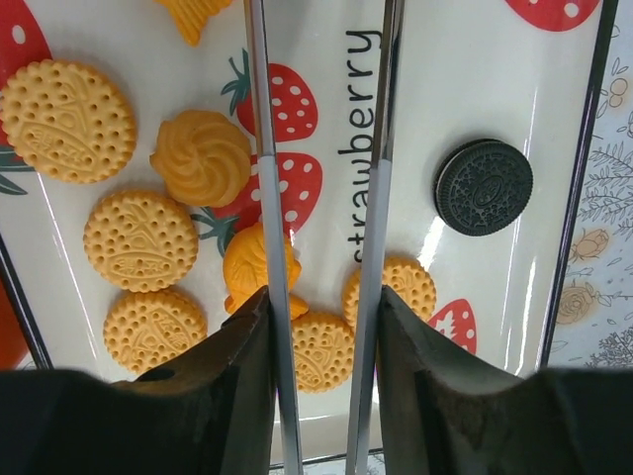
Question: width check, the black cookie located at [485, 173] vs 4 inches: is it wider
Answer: no

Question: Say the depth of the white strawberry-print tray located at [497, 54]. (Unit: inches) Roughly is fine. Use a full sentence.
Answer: The white strawberry-print tray located at [497, 54] appears at a camera distance of 7 inches.

